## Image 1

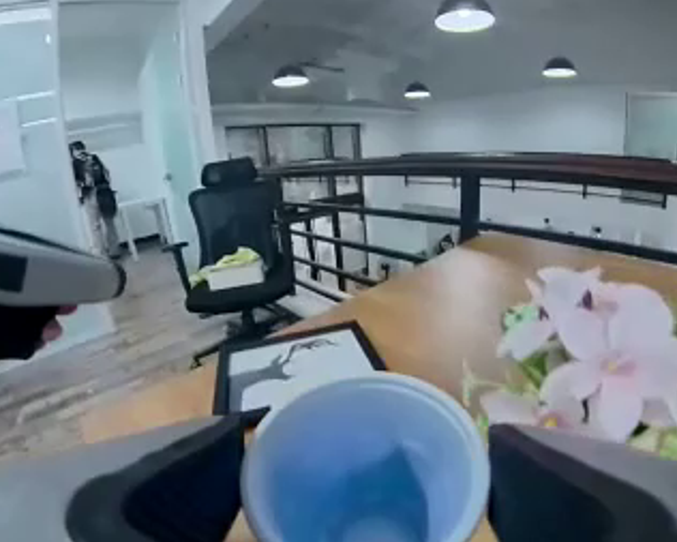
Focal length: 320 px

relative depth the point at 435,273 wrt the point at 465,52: -476 cm.
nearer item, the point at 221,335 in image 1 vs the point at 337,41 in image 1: The point at 221,335 in image 1.
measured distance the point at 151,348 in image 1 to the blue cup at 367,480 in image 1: 232 cm.
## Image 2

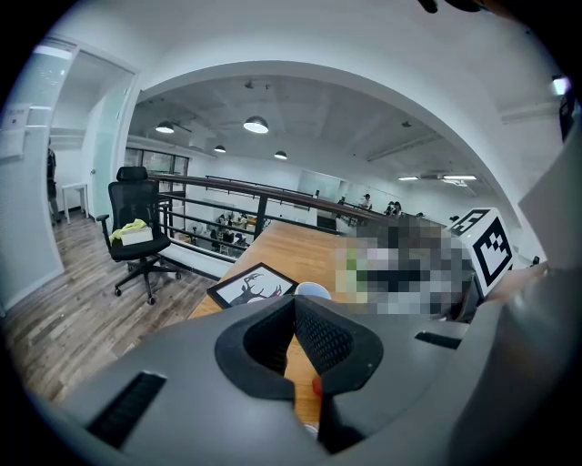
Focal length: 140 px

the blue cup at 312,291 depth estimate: 30 cm.
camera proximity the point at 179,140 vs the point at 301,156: The point at 179,140.
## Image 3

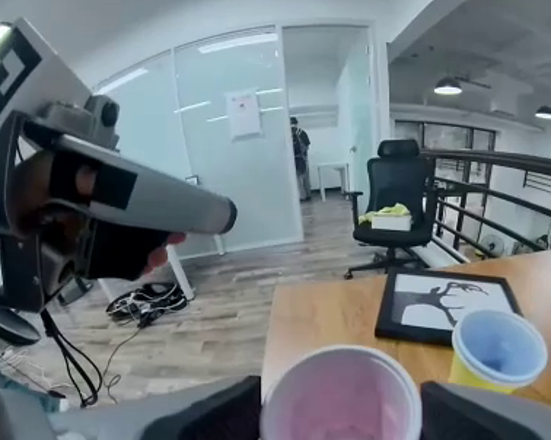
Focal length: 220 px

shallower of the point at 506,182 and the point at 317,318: The point at 317,318.
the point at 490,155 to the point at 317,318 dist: 140 cm.
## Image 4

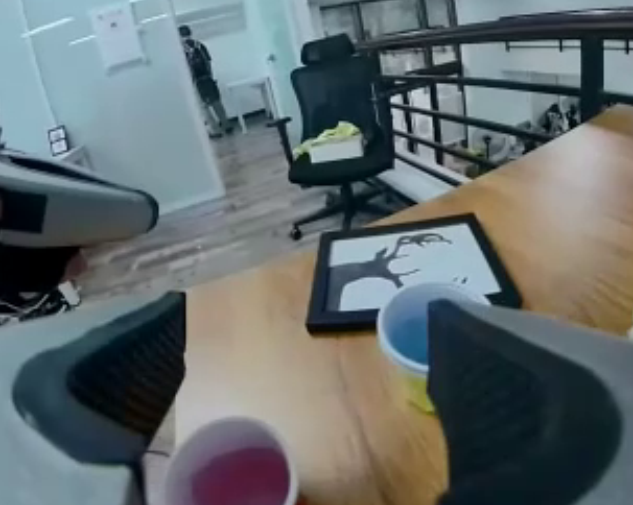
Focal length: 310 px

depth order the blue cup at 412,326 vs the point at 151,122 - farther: The point at 151,122.
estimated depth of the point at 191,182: 250 cm.
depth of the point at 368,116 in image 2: 301 cm.
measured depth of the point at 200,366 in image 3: 116 cm.
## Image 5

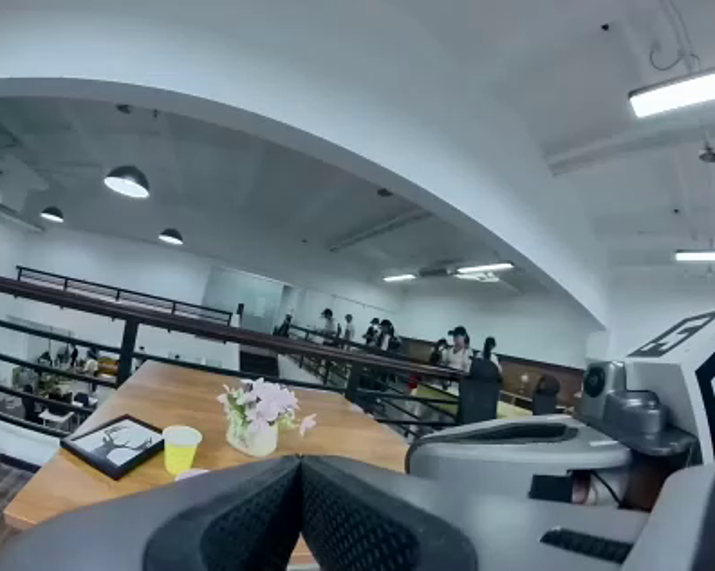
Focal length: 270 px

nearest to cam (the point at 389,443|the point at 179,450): The point at 179,450.
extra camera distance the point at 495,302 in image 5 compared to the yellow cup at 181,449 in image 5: 590 cm.
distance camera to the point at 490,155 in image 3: 90 cm.
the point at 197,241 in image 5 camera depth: 569 cm.
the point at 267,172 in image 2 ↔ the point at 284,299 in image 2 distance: 686 cm.
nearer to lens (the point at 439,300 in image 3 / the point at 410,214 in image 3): The point at 439,300 in image 3.
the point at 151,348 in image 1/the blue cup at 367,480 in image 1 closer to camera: The blue cup at 367,480 in image 1.
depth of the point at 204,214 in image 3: 13 cm.
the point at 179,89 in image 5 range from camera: 116 cm.
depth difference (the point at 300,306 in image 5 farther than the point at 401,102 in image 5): 510 cm.
